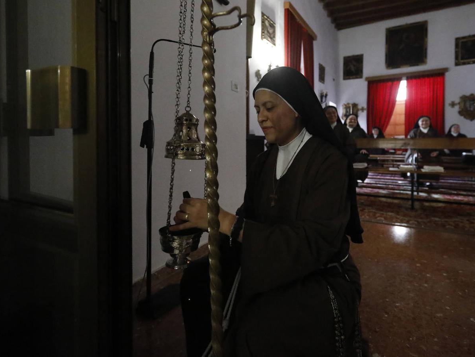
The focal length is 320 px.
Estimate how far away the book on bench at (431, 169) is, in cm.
457.0
